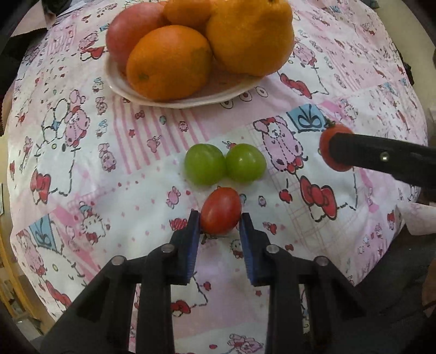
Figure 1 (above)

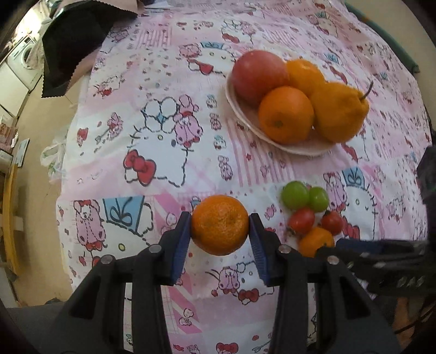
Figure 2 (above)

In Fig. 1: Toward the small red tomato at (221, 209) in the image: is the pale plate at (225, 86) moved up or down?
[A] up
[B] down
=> B
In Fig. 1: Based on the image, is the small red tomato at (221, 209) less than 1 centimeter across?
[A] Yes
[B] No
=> B
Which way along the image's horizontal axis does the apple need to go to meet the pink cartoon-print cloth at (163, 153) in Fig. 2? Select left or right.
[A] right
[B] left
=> B
